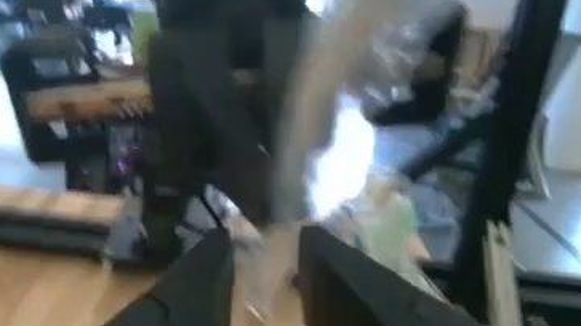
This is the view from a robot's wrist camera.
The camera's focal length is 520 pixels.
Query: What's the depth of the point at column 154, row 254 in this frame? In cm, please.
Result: 59.0 centimetres
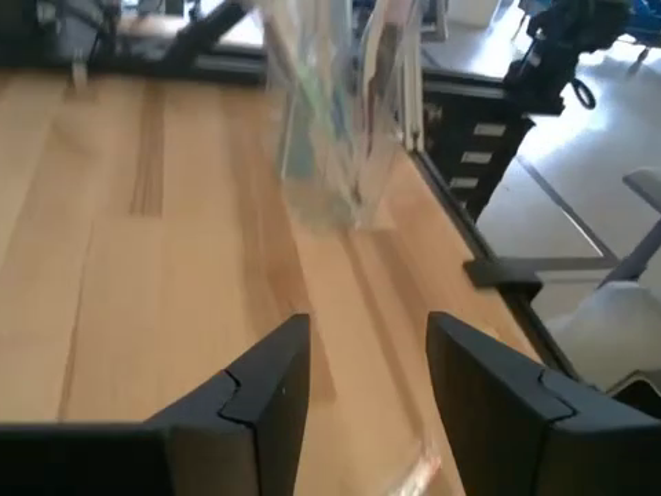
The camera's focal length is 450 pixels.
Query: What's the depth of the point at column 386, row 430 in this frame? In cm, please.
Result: 23.2 centimetres
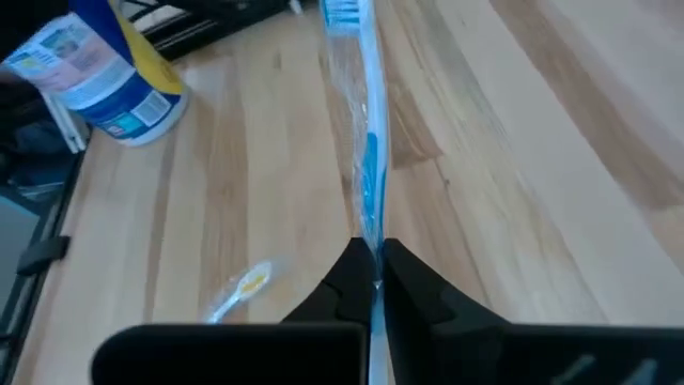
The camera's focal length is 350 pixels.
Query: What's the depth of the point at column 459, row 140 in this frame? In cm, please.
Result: 26.8 centimetres
